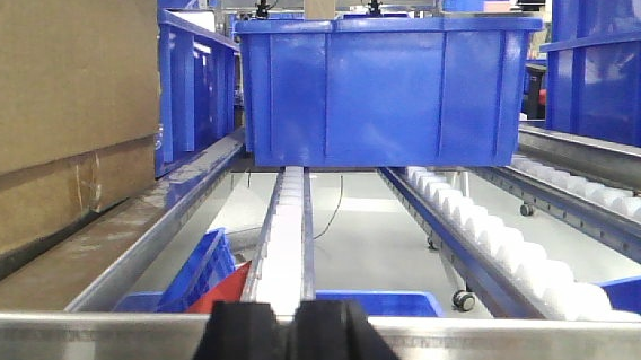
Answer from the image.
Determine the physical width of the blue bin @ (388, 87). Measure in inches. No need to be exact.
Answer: 7 in
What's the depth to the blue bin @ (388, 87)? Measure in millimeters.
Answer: 663 mm
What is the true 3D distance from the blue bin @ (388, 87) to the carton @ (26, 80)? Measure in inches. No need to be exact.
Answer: 18 in
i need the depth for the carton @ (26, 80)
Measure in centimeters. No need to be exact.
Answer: 31 cm
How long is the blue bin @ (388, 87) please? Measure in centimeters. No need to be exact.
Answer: 33 cm
